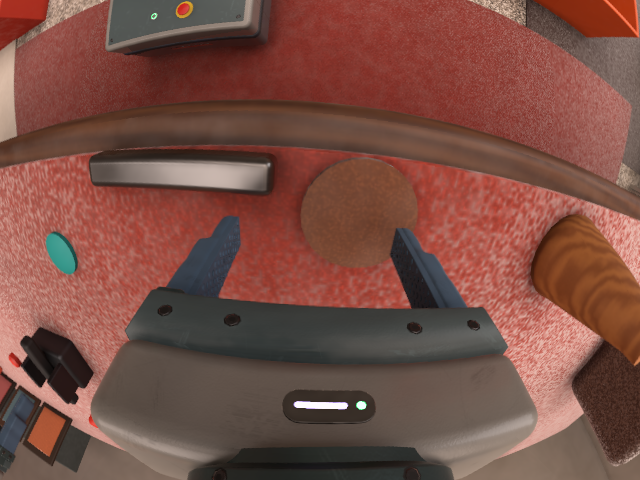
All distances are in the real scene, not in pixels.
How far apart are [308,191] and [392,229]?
63 millimetres

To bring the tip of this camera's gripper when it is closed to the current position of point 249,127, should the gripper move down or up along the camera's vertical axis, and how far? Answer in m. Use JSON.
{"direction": "up", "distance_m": 0.070}

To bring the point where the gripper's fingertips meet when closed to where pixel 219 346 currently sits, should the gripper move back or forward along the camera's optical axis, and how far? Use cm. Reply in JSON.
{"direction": "back", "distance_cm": 10.4}

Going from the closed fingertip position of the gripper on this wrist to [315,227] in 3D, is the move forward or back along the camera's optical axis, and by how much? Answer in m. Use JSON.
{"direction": "forward", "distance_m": 0.019}

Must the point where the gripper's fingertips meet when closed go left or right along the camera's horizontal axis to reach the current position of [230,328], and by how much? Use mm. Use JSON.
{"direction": "left", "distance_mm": 22}

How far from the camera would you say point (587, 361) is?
345 mm

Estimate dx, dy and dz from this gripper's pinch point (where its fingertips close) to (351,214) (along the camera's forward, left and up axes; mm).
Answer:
(15, -22, 14)

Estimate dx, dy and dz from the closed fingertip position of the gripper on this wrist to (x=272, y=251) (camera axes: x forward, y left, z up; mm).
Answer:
(35, 33, -11)

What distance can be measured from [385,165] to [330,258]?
75 mm

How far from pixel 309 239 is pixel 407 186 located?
7.5cm

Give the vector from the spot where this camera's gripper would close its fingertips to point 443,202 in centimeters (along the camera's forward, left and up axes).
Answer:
(1.7, -9.0, 2.4)

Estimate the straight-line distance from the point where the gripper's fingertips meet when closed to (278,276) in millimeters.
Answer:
63

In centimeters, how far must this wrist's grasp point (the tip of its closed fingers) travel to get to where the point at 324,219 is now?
2.0

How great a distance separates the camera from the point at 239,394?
0.049 m

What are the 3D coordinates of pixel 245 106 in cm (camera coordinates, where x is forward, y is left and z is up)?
(15.9, 4.8, 8.7)

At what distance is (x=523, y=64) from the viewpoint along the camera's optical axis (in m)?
0.678

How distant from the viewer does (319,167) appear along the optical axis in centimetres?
16.9

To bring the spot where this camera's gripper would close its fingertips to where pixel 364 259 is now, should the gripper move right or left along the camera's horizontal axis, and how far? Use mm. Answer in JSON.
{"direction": "right", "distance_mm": 34}

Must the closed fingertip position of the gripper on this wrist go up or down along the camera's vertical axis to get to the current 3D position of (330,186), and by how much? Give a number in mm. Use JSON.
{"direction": "up", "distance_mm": 31}

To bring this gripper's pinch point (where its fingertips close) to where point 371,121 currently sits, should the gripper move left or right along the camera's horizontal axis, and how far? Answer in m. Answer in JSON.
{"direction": "right", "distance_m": 0.035}
